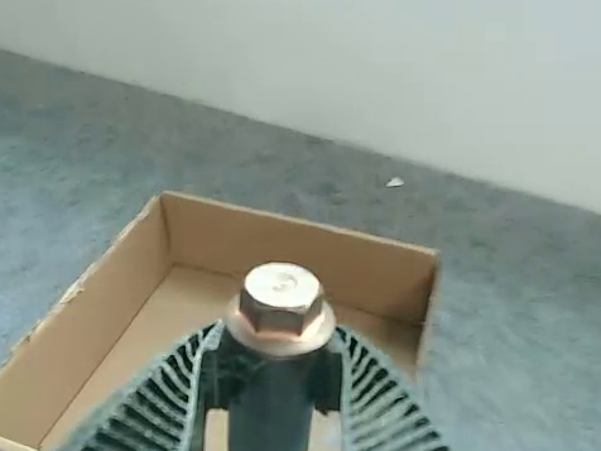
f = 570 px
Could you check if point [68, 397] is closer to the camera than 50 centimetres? Yes.
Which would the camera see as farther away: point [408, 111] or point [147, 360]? Point [408, 111].
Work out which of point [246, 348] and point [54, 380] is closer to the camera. Point [246, 348].
